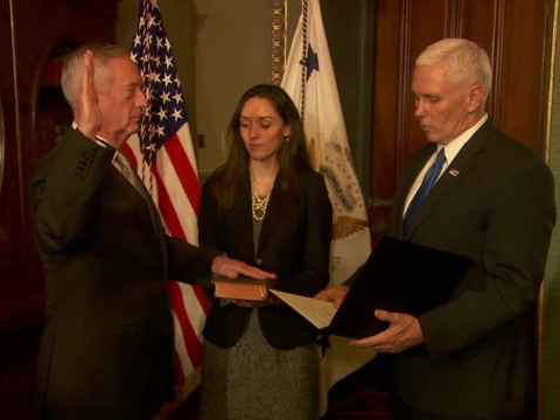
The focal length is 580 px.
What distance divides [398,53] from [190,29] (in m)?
1.28

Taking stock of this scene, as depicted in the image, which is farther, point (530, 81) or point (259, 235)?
point (530, 81)

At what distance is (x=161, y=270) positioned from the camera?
1.47 m

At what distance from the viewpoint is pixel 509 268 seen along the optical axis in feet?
4.06

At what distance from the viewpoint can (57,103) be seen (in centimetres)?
275

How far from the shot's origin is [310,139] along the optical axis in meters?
2.64

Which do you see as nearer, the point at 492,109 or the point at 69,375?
the point at 69,375

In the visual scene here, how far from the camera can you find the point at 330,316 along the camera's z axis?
1.46 metres

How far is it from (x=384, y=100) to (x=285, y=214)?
1463 millimetres

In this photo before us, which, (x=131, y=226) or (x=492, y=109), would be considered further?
(x=492, y=109)

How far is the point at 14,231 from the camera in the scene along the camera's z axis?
8.20 ft

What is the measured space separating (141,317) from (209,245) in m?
0.55

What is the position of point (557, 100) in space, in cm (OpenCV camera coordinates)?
(107, -42, 225)

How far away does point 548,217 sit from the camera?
1250 mm

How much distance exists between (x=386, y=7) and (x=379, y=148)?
72 centimetres

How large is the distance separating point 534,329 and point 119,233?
6.67 feet

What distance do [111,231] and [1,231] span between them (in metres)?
1.40

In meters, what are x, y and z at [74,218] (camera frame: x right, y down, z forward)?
(-0.41, 0.02, 1.15)

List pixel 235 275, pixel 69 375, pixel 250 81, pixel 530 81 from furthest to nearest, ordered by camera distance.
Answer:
pixel 250 81
pixel 530 81
pixel 235 275
pixel 69 375

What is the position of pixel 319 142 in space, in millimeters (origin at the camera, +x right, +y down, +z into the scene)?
(177, -305, 2632)

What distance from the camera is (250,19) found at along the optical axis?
323cm

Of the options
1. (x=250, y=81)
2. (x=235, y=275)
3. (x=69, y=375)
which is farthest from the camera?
(x=250, y=81)

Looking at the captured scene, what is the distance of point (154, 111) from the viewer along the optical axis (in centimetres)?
258
